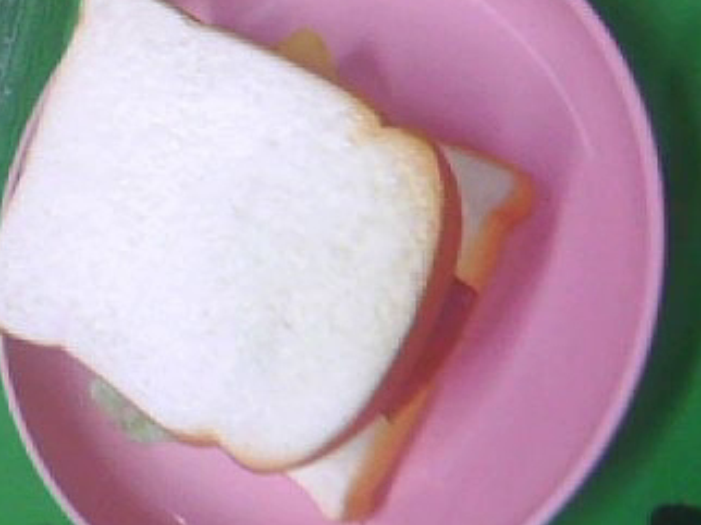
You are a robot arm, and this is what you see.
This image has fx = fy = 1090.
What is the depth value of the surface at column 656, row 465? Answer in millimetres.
281 mm
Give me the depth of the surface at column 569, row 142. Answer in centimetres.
29.7 cm
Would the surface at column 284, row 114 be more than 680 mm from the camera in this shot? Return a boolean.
false
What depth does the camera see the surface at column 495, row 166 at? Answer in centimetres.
28.8 cm
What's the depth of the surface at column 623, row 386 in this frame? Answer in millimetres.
256 mm
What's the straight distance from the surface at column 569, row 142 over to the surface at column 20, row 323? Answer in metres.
0.161 m
